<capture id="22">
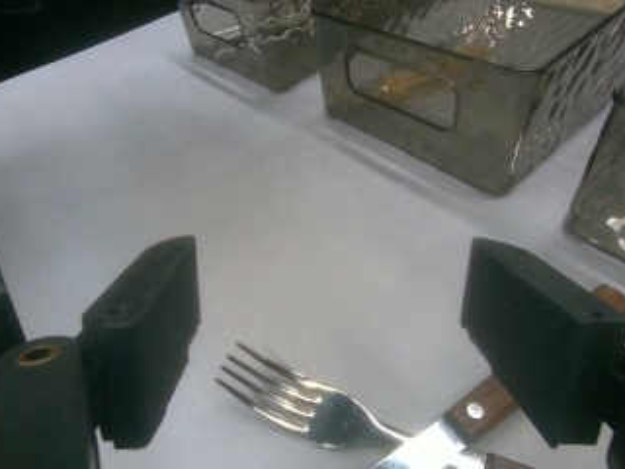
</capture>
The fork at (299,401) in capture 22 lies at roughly seven inches from the camera.
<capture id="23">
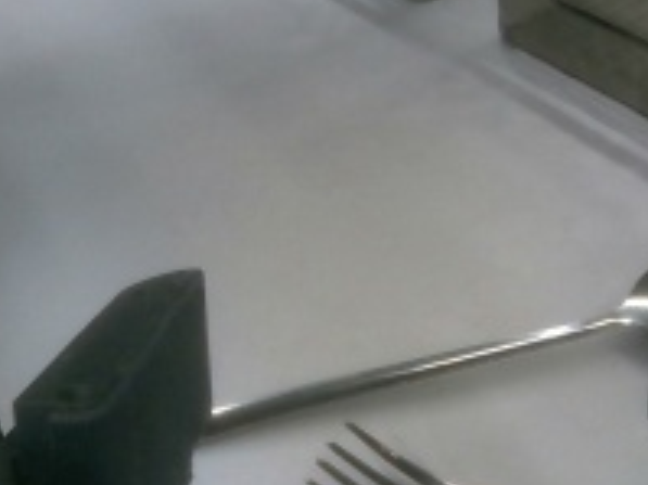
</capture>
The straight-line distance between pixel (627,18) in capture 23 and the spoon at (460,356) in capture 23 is five inches.
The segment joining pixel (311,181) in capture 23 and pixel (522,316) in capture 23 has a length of four inches.
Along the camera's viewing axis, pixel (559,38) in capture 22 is fourteen inches out.
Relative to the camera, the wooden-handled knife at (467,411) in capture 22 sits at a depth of six inches.
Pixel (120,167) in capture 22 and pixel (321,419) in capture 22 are nine inches apart.
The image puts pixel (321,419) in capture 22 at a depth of seven inches.
